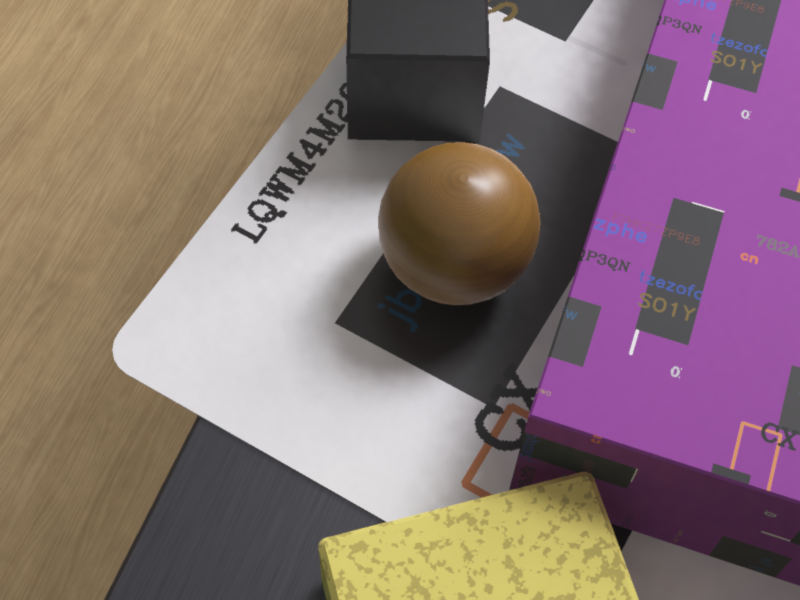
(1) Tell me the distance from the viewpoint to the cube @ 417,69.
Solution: I'd say 18.9 in.
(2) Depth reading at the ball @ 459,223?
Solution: Estimated at 17.3 in.
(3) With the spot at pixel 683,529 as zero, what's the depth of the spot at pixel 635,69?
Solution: My estimate is 4.4 in.
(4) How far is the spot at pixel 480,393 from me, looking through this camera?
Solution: That's 18.4 in.
